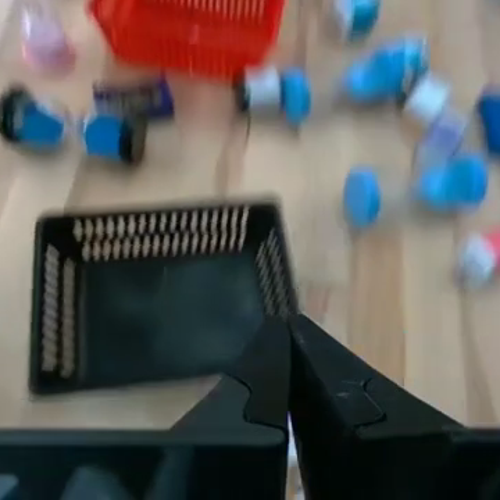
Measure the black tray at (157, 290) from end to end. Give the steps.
Actual span: about 15.6 cm
Edges: (32, 306), (291, 288)
Span in the image = sqrt((291 - 32)^2 + (306 - 288)^2) = 260 px
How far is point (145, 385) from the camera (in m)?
0.294
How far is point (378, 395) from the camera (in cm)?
6.6
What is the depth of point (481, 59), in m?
0.447
